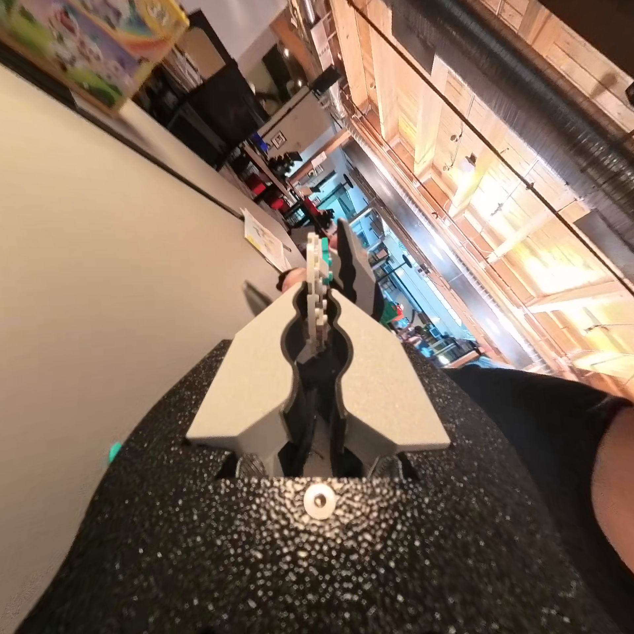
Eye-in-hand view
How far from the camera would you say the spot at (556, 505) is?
22.5 centimetres
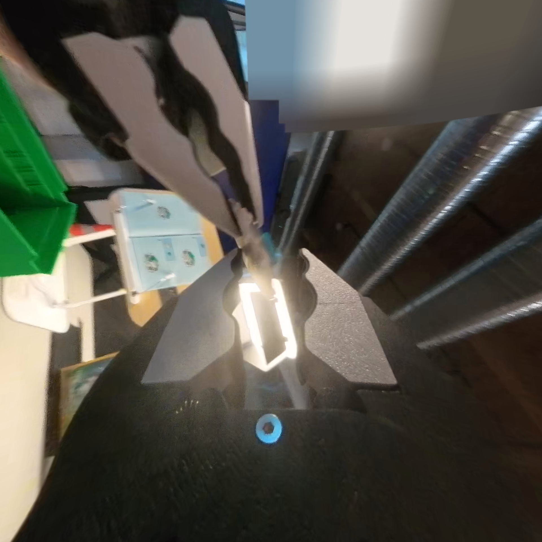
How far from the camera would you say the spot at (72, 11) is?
9.1 centimetres
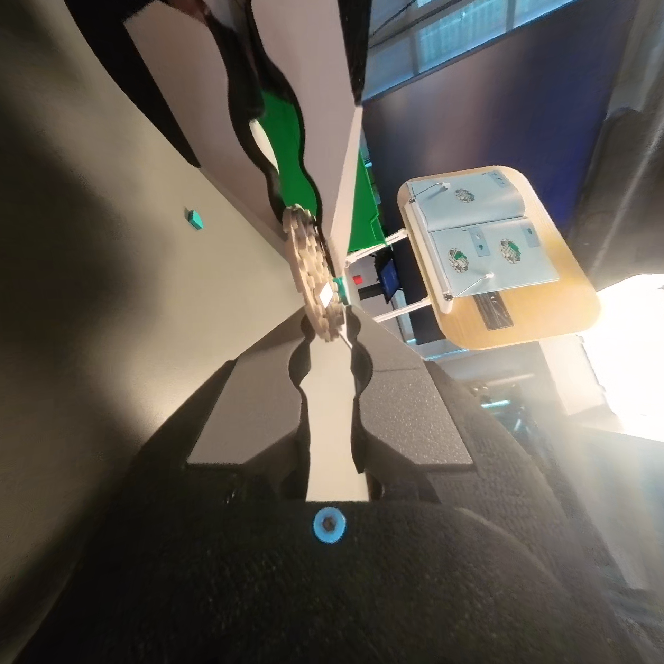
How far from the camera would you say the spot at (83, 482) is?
8.0 centimetres
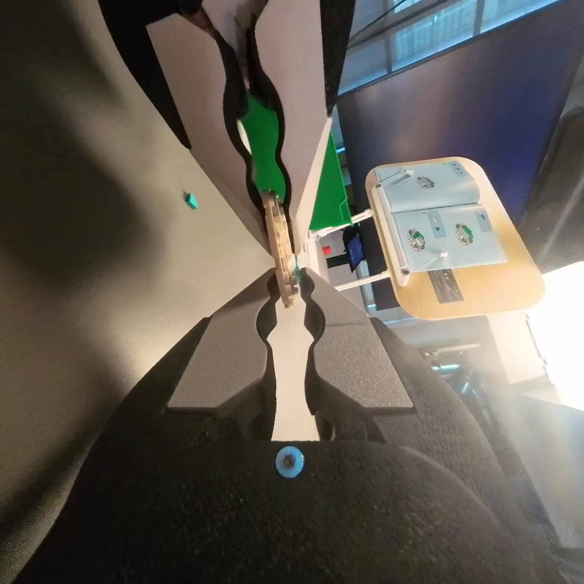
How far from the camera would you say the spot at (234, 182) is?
11.5 centimetres
